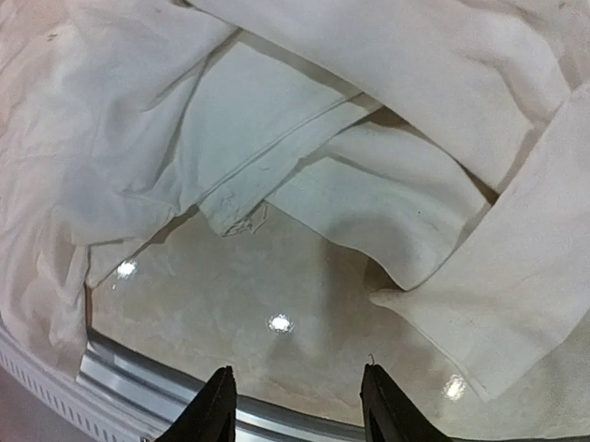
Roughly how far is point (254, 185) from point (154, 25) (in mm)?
126

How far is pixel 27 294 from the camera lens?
209 mm

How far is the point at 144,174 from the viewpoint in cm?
17.4

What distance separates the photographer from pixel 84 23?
0.562 ft

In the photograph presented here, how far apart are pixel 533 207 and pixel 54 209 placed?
31.1cm

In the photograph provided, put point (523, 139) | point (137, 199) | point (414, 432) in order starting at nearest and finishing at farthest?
1. point (414, 432)
2. point (523, 139)
3. point (137, 199)

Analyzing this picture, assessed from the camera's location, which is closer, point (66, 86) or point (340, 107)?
point (340, 107)

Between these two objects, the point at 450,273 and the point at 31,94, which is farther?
the point at 31,94

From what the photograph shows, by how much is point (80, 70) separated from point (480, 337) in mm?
313

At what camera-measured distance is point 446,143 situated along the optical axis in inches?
5.72

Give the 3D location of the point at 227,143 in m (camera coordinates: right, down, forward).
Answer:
(-0.036, -0.041, 0.164)

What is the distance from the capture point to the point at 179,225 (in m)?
0.17

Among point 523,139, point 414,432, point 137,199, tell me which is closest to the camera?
point 414,432

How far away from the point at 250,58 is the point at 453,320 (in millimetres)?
181

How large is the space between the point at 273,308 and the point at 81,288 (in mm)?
147

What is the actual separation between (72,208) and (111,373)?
12.9 centimetres

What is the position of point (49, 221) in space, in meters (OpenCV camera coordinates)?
(-0.186, 0.001, 0.192)

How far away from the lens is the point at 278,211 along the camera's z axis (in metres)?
0.16

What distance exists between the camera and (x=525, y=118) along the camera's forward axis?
13.5 centimetres

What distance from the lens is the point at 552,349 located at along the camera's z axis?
0.477 ft

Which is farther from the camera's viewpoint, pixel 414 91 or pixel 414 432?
pixel 414 91

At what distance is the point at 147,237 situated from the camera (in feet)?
0.59

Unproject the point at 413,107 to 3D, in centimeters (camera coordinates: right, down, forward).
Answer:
(5.9, -5.6, 14.5)
